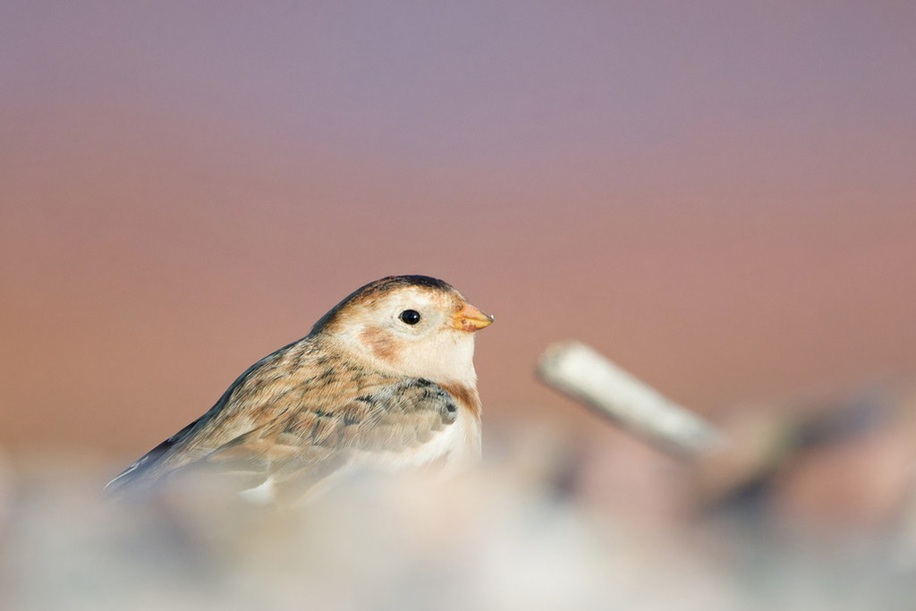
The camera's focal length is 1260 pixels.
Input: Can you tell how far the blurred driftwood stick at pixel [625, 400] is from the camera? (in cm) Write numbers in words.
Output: thirty-two centimetres
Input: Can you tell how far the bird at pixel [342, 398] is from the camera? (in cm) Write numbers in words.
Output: forty-four centimetres
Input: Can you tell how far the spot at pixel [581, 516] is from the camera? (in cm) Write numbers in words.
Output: thirty centimetres
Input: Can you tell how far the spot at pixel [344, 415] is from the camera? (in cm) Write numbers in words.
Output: forty-two centimetres
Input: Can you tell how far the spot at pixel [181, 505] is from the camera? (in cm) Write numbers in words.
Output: twenty-eight centimetres
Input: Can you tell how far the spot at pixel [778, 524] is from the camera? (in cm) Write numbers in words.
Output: twenty-eight centimetres
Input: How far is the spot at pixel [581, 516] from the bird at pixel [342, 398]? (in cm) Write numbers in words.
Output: sixteen centimetres
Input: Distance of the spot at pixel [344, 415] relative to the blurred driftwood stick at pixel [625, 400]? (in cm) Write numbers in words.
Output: thirteen centimetres
